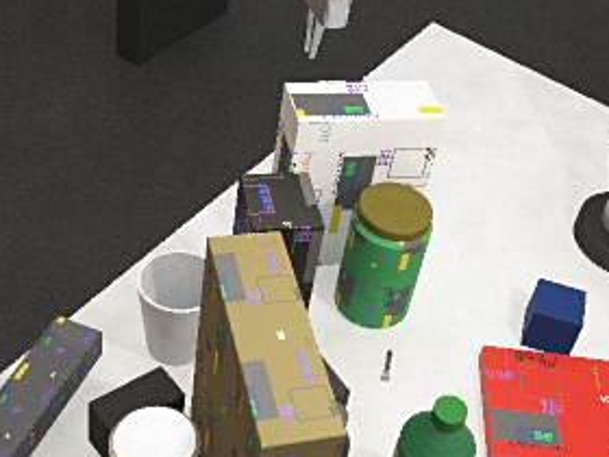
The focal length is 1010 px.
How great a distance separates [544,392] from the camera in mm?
1049

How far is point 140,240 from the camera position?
2.045m

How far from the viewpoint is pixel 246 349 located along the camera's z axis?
2.271 ft

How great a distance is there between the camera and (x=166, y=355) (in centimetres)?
102.9

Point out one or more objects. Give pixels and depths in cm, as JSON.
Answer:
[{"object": "cup", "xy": [172, 290], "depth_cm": 105.2}]

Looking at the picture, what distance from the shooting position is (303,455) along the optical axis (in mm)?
656
